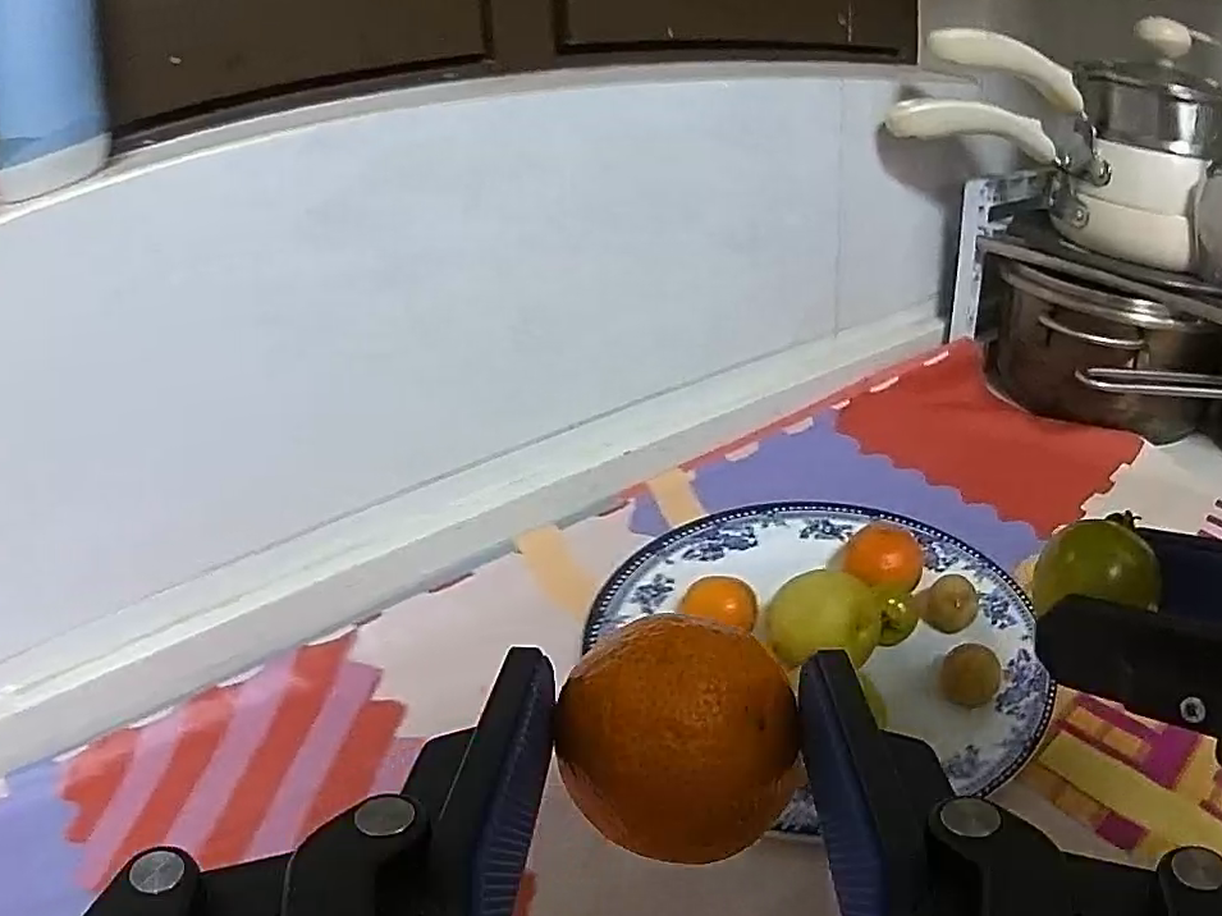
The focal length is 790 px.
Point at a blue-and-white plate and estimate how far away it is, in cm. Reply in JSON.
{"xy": [765, 545], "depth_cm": 42.4}
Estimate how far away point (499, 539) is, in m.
0.41
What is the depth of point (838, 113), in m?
0.47
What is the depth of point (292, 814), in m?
0.28
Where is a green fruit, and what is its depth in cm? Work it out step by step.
Location: (823, 608)
Endpoints: (766, 617), (880, 619)
Size in pixels = sqrt((880 - 766)^2 + (619 - 617)^2) = 114 px
Real size: about 5.0 cm
Depth = focal length * real size / size in pixels = 790 * 5.0 / 114 = 34.6 cm
